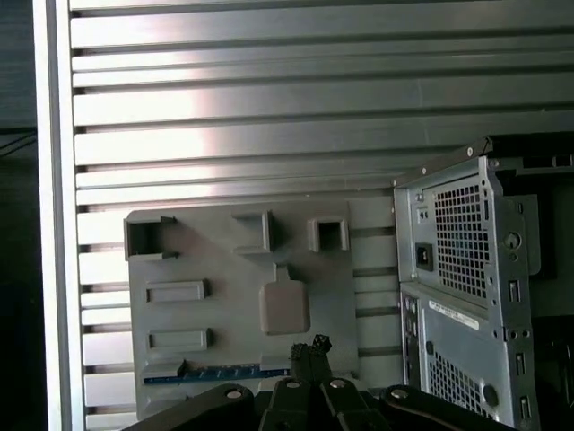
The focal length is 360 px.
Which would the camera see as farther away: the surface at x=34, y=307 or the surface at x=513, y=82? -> surface at x=34, y=307
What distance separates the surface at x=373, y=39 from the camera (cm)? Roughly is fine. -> 36
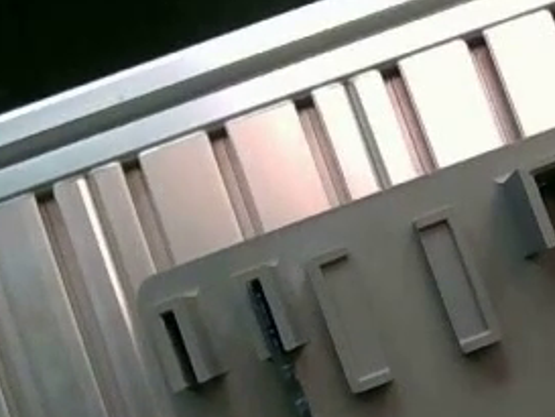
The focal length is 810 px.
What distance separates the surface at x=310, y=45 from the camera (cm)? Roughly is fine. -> 36
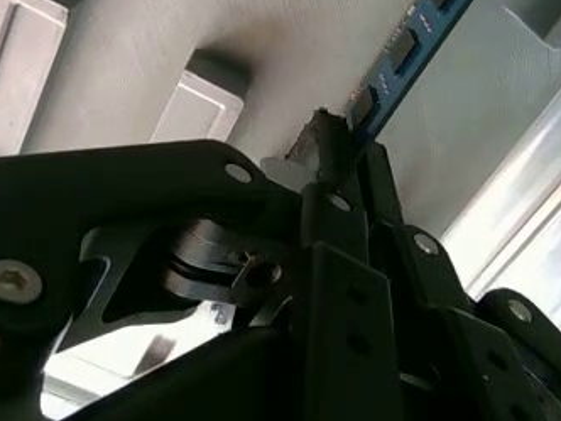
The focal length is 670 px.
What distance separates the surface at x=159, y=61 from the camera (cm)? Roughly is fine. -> 18
